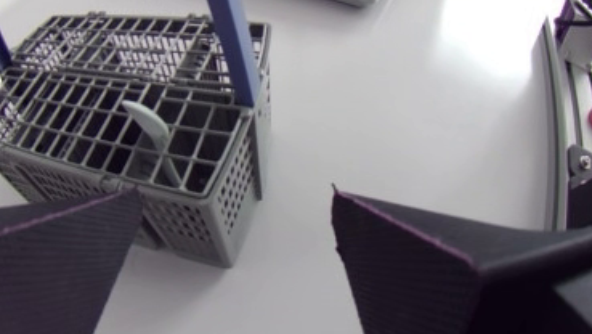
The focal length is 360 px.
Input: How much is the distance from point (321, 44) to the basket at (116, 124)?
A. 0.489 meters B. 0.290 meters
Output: B. 0.290 meters
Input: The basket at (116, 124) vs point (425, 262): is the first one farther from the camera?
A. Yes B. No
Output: A. Yes
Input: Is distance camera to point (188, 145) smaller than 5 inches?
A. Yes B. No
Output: B. No
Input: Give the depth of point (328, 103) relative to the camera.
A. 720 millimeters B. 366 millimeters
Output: B. 366 millimeters
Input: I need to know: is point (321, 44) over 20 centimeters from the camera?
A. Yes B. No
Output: A. Yes
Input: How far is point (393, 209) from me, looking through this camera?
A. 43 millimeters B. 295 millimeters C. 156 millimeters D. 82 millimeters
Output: D. 82 millimeters
